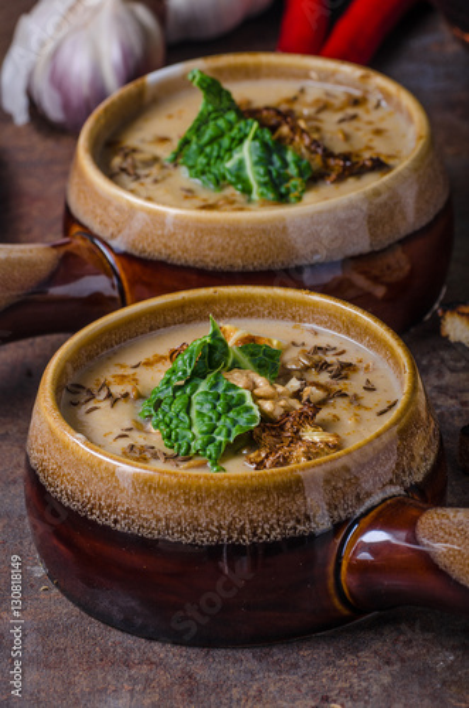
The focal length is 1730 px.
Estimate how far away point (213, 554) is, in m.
0.466
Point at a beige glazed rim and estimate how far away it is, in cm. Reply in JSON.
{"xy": [231, 490], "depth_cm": 46.0}
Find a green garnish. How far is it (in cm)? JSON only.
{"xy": [208, 397], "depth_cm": 50.1}
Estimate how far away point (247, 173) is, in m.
0.618
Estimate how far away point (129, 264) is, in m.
0.600
